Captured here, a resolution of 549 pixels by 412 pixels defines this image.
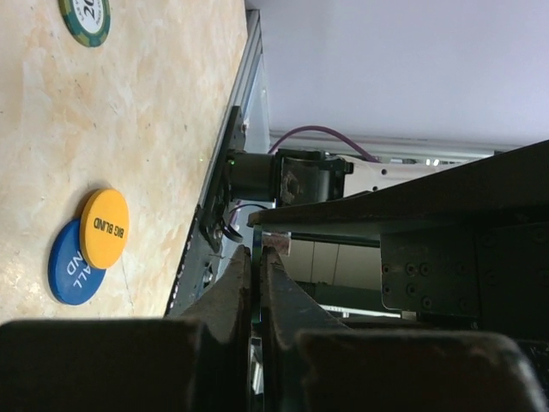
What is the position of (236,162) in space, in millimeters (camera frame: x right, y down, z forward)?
(-48, -54, 463)

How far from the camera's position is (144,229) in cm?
27.8

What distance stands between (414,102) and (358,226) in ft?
2.20

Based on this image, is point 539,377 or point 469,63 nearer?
point 539,377

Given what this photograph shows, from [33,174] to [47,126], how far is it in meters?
0.02

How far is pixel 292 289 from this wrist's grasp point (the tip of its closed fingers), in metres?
0.05

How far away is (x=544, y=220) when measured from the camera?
13.4cm

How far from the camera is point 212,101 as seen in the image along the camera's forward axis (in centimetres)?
41.9

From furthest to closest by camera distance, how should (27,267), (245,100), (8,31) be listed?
1. (245,100)
2. (27,267)
3. (8,31)

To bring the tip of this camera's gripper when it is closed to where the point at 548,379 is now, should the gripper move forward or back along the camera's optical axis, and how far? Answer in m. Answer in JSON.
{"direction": "back", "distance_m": 0.035}

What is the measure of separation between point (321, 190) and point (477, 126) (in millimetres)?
509

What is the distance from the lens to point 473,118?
0.75 meters

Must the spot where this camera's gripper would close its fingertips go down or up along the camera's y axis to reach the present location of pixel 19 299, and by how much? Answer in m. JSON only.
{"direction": "down", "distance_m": 0.023}

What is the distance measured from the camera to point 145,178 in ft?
0.89

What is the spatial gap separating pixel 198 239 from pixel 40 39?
272mm

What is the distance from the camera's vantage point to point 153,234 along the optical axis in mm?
298

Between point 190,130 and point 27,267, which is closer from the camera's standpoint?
point 27,267

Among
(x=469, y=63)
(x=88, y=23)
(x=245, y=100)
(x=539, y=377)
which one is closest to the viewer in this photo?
(x=539, y=377)

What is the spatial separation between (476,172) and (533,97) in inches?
28.07

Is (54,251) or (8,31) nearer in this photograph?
(8,31)

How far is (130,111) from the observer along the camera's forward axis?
24.3 centimetres

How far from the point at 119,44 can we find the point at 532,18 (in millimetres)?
637

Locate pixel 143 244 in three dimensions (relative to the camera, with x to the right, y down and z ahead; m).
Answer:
(-0.101, 0.029, 0.280)

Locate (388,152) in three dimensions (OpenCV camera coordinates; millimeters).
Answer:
(249, -118, 828)

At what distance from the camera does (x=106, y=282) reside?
0.762 ft

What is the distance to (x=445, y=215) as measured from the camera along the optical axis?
0.456 feet

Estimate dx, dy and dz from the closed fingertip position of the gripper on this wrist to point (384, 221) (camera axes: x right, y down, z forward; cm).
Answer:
(4.9, -1.4, -0.6)
